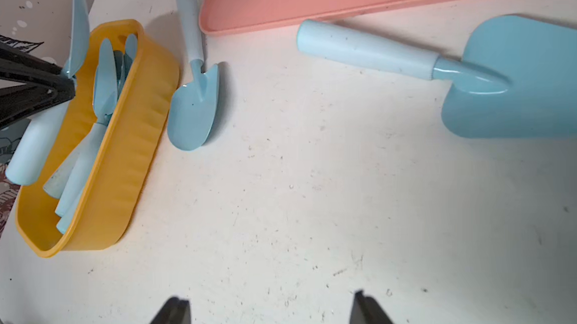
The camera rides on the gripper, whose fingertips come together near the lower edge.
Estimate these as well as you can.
1. How far ahead of the fingertips is the blue shovel seen at (543, 79), measured along the gripper's pointing direction, in meters?
0.110 meters
2. Looking down the gripper's axis, how far ahead of the tips is the yellow box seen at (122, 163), in meters?
0.224 meters
3. how much left or right till im lined up with the blue shovel seen at (543, 79)
(in meters)
0.148 meters to the right
4. Tell me whether the yellow box is left or right of the end effector.
left
